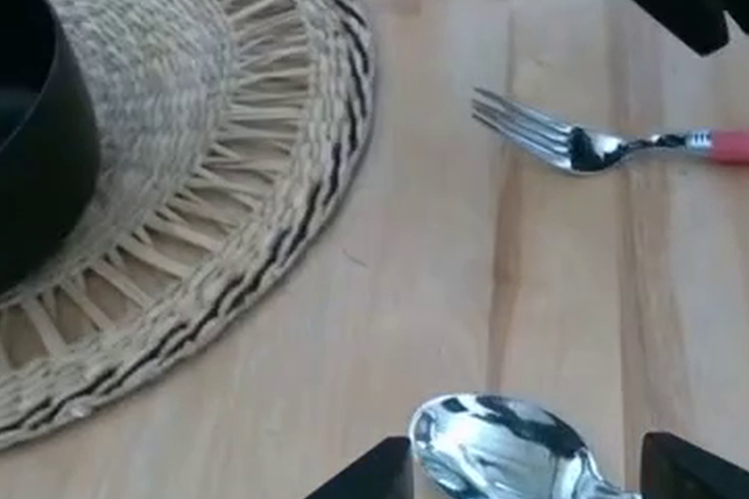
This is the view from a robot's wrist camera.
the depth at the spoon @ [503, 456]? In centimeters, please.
The distance between the lens and the spoon @ [503, 456] is 20.9 cm.
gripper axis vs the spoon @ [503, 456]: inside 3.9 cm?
No
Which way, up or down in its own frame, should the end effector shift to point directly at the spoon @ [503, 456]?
In the tool frame, pointing straight at the spoon @ [503, 456] requires the gripper to move down.
